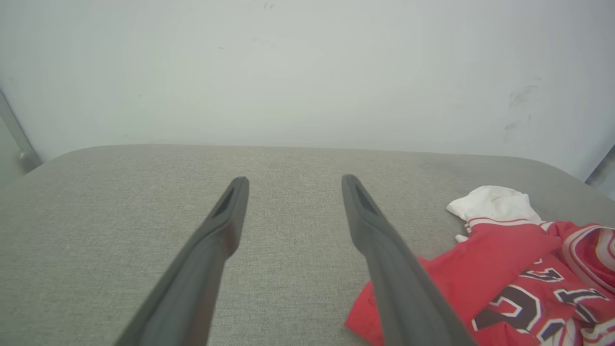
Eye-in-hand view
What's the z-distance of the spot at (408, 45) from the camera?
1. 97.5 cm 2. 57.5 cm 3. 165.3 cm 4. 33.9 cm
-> 2
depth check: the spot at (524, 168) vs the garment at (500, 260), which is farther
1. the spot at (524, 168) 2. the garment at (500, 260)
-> 1
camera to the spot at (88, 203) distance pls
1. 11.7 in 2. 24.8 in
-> 1
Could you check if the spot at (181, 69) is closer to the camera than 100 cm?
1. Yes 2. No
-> 1
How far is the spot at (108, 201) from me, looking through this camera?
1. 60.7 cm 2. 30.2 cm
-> 2
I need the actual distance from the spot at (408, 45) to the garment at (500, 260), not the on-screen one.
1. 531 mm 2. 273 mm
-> 1
